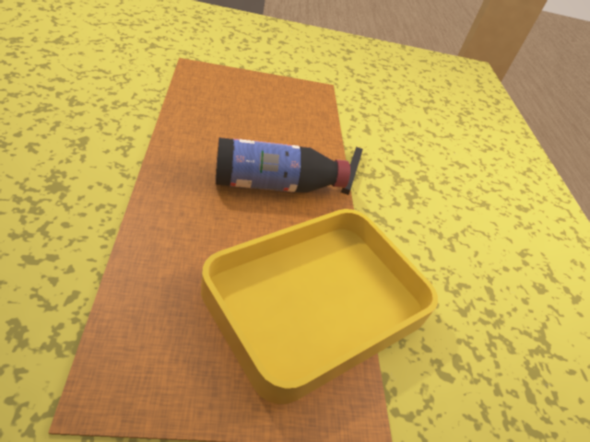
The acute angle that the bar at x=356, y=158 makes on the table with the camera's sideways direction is 74 deg.
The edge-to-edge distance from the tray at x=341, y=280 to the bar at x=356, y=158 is 5.4cm.
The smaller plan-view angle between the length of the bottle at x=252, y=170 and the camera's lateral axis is 5 deg.
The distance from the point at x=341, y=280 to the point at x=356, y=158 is 18.9cm.
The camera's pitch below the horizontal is 44 deg.
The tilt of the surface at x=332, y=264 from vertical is 90 deg.
